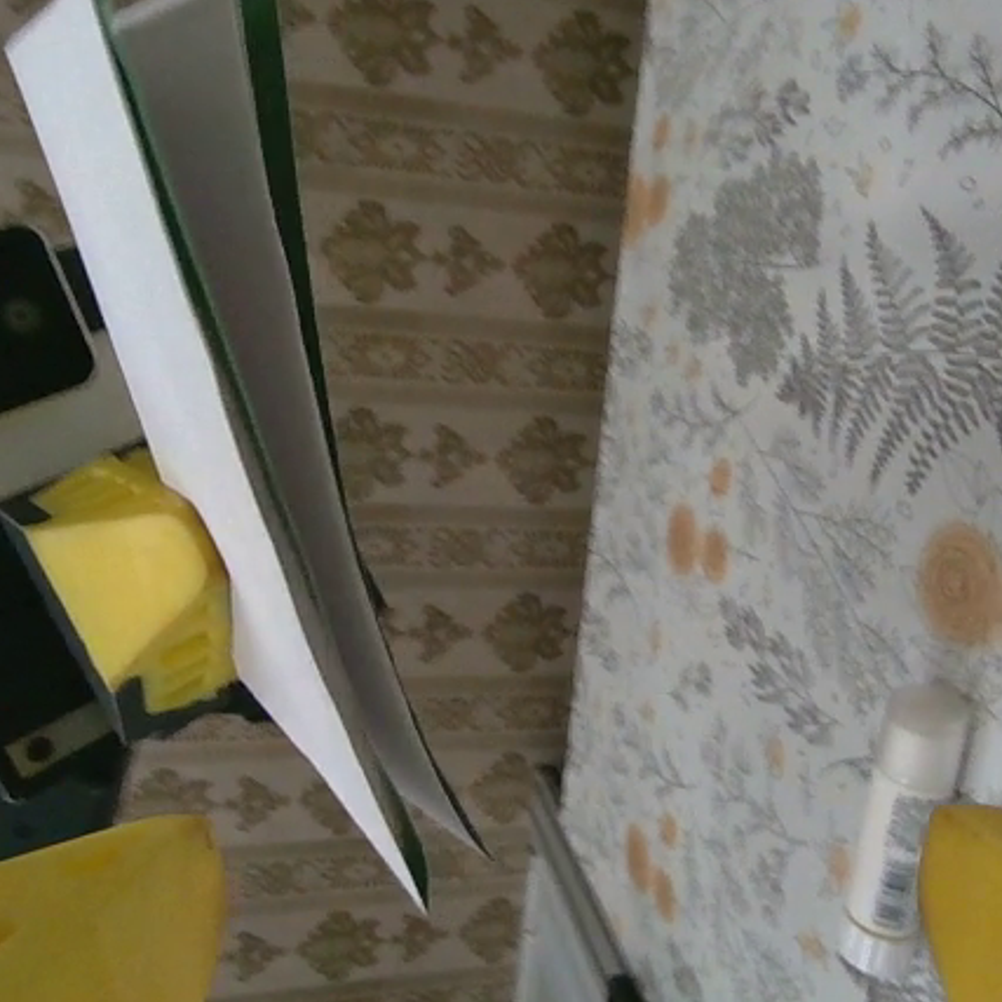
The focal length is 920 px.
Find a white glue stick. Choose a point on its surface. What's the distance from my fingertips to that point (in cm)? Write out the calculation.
Where the fingertips would meet: at (572, 852), depth ≈ 9.3 cm
White glue stick: at (925, 726), depth ≈ 28.4 cm
Ahead = object depth - fingertip depth = 28.4 - 9.3 = 19.1 cm
Right of the fingertips ≈ 11.2 cm
Down from the fingertips ≈ 3.4 cm
Total distance = sqrt(ahead^2 + right^2 + down^2) = sqrt(19.1^2 + 11.2^2 + 3.4^2) = 22.4 cm
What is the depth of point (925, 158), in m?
0.316
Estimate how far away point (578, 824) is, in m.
0.665
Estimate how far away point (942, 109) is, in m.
0.308
